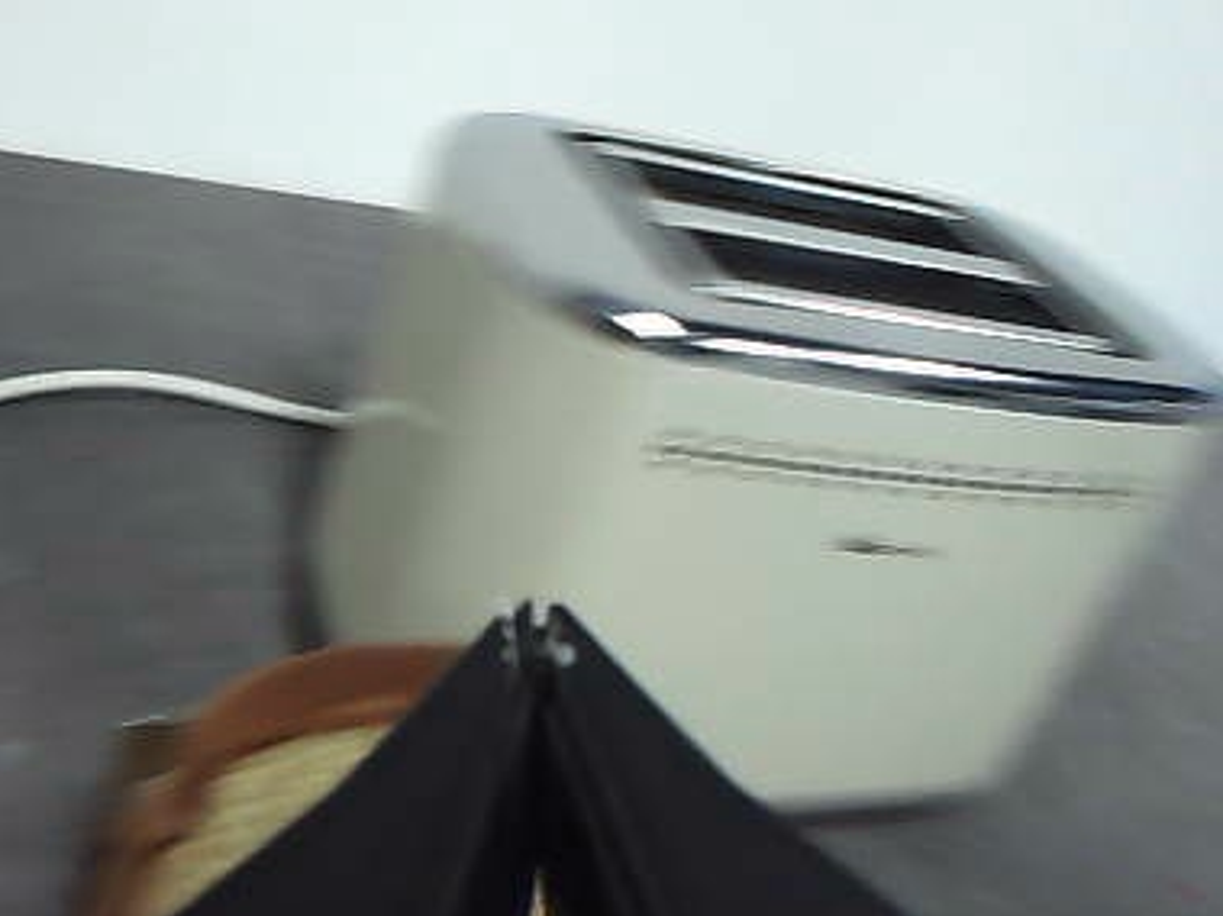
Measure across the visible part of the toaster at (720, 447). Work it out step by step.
Actual size ≈ 24.1 cm
Edge pixels: (382, 322), (1114, 593)
Size in the image = √((1114 − 382)² + (593 − 322)²) = 781 px
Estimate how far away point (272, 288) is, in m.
0.720
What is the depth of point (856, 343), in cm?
38.0
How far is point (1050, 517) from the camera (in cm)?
42.6
